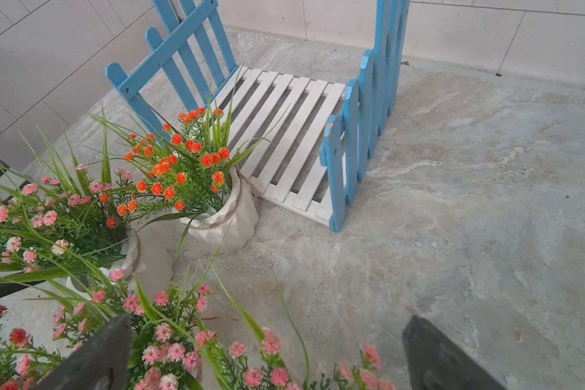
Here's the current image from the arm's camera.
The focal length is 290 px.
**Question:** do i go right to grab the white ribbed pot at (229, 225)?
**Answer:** no

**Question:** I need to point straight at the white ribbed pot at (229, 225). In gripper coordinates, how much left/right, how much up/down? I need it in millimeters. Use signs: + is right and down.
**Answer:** [-45, 114]

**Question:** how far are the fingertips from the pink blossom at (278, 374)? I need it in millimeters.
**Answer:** 87

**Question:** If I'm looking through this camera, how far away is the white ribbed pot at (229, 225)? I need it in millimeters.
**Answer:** 326

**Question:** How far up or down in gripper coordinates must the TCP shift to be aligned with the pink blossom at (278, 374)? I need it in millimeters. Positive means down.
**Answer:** 81

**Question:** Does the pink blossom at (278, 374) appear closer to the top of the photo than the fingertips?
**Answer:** no

